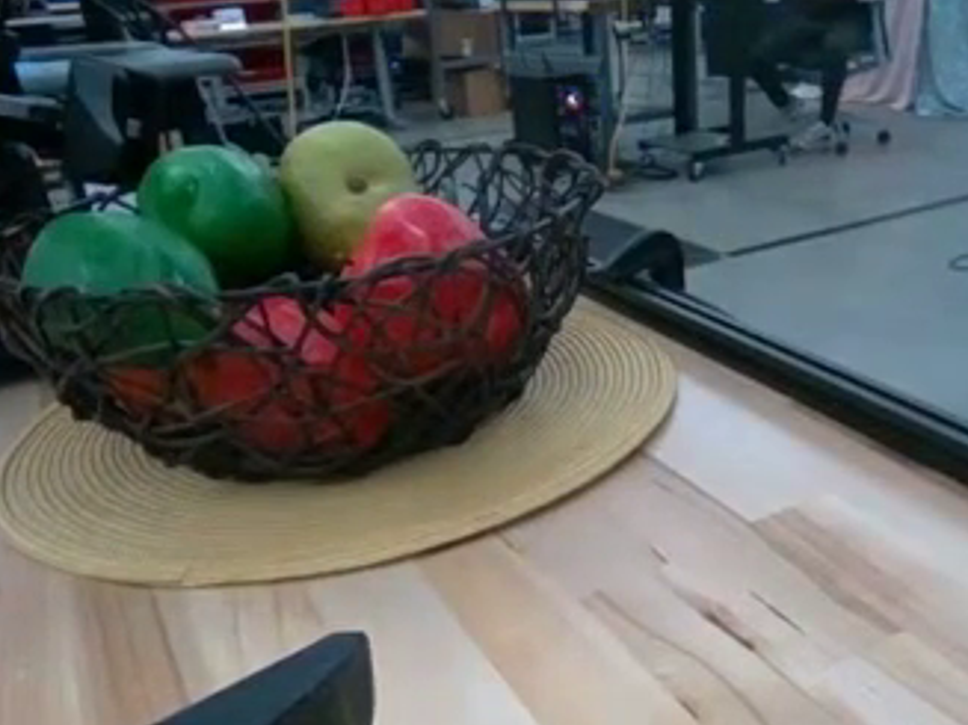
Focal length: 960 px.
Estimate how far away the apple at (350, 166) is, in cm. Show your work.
Real size ≈ 6.4 cm
Opposite edges: (300, 219), (382, 133)
Apparent size = √((382 - 300)² + (219 - 133)²) = 119 px
Distance from the camera = focal length × real size / apparent size = 960 × 6.4 / 119 = 51.6 cm
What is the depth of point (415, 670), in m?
0.314
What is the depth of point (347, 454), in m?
0.422
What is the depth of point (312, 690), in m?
0.089
